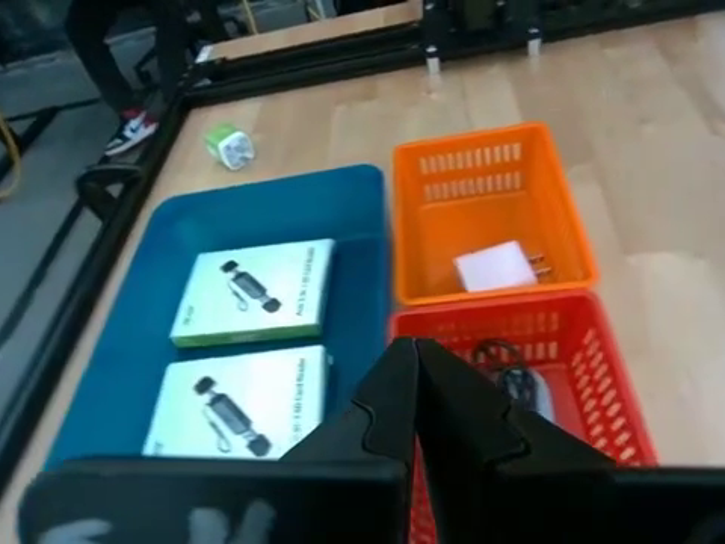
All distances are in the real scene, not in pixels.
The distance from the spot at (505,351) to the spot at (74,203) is 2191 mm.
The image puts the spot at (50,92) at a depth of 2877 mm.
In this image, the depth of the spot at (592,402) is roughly 256 mm.
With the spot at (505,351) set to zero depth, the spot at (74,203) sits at 1737 mm.
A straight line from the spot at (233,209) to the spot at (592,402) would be 282 mm long.
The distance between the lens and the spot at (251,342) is 353 mm.
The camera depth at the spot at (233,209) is 384 mm.
